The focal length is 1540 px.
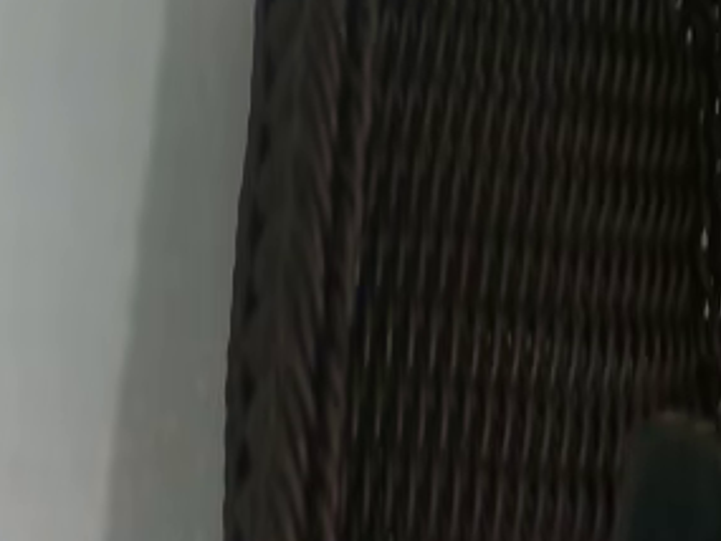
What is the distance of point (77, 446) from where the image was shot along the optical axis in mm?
397

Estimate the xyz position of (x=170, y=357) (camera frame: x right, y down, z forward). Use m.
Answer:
(-0.049, 0.023, 0.412)

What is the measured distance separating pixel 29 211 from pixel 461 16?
0.443 feet

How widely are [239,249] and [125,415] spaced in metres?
0.052

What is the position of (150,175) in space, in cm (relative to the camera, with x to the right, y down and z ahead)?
(-5.7, -2.6, 42.5)

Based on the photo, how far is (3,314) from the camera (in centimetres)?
40.0

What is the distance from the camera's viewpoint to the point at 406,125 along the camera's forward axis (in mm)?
431

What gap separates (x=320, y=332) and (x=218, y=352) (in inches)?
3.77

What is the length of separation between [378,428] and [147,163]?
3.80 inches

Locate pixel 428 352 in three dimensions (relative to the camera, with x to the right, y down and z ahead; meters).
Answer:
(0.018, 0.022, 0.413)

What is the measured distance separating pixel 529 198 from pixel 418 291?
0.048m

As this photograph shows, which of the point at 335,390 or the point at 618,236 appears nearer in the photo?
the point at 335,390

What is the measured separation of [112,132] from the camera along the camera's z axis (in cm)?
42.4

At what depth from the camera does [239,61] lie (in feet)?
1.458

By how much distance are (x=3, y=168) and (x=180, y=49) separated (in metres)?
0.061

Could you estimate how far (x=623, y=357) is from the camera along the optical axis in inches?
17.17

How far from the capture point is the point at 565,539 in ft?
1.349

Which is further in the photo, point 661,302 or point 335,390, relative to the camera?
point 661,302

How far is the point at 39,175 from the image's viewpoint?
414 millimetres

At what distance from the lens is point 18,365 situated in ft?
1.306
